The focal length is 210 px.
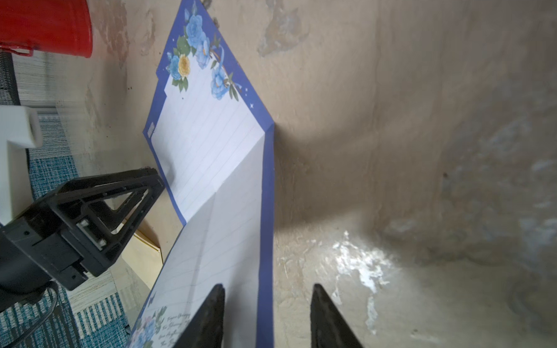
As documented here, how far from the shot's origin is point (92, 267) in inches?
6.69

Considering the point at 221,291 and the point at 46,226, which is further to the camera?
the point at 46,226

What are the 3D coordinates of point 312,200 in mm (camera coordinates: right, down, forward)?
(20, 15, 131)

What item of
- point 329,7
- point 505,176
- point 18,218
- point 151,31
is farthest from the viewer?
point 151,31

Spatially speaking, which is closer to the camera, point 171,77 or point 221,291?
point 221,291

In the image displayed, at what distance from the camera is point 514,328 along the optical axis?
86mm

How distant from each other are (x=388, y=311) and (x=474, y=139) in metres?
0.088

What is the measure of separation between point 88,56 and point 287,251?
436 millimetres

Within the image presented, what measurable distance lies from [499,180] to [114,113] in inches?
16.59

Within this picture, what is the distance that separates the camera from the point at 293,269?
0.496ft

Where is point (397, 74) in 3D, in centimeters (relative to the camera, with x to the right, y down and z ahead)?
(5.0, -4.0, 9.3)

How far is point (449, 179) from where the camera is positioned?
8.9cm

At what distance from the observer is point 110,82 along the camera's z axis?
0.304 meters

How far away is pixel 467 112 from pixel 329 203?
0.069 m

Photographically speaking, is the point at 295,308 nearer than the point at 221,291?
No

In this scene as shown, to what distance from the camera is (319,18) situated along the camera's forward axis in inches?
4.25

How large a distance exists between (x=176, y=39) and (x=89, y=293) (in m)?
0.827

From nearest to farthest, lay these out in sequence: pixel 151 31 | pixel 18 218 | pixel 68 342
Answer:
1. pixel 18 218
2. pixel 151 31
3. pixel 68 342

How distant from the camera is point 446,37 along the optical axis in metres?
0.082

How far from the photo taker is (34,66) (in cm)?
56.9

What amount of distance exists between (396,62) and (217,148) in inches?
5.31

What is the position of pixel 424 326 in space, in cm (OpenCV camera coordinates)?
(7.1, 6.9, 10.6)

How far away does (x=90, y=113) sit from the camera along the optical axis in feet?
1.335
